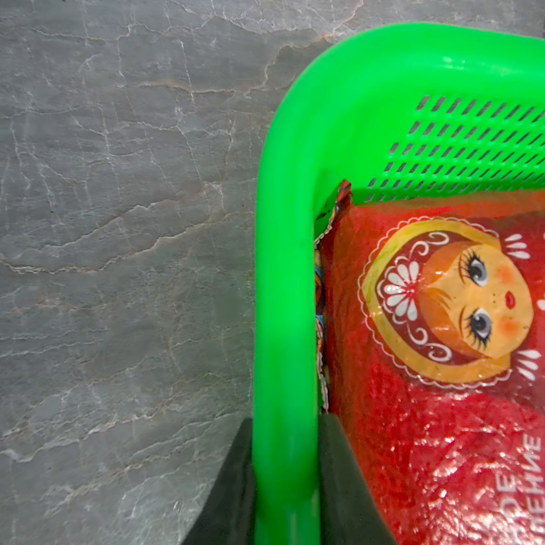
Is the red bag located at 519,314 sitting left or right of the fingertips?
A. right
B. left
A.
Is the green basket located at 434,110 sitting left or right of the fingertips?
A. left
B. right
B.
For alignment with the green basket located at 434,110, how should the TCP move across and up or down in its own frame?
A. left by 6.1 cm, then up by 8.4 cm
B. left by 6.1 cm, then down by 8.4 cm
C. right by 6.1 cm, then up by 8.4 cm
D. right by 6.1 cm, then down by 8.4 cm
C.
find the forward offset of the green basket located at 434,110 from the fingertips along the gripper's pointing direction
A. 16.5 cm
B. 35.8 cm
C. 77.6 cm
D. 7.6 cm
D.
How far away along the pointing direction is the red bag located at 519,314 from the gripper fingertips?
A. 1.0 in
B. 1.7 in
B.
